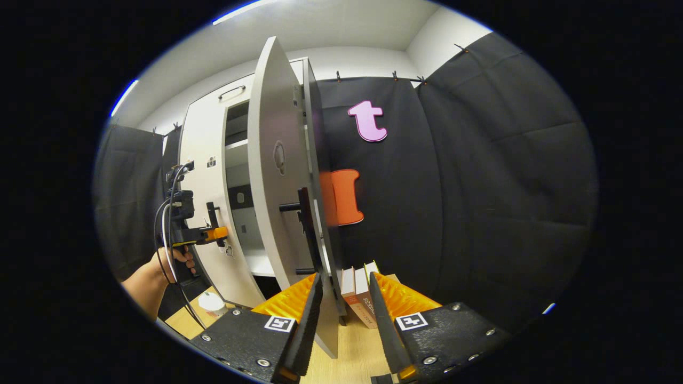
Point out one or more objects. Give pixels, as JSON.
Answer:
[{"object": "wooden floor", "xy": [351, 352]}]

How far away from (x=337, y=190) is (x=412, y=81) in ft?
3.074

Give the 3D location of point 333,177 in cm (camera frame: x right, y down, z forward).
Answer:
(-4.5, -10.1, 80.1)

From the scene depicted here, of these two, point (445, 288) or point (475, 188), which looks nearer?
point (475, 188)

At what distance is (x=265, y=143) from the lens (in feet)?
0.534

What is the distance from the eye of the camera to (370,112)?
0.795 m

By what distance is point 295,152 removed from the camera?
280mm

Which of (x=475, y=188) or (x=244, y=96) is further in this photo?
(x=475, y=188)

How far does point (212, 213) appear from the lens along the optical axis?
351 millimetres

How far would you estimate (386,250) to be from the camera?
0.818m

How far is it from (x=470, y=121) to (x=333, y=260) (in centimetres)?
82.7

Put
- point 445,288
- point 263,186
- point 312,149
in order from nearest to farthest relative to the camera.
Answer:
point 263,186, point 312,149, point 445,288

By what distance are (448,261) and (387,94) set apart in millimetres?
1123

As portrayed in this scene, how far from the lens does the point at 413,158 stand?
0.795 m

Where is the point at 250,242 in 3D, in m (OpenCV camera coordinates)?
(-0.440, 0.254, 0.700)

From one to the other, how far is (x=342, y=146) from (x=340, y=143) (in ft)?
0.072

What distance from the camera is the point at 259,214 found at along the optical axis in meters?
0.151

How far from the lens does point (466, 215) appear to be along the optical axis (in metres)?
0.651
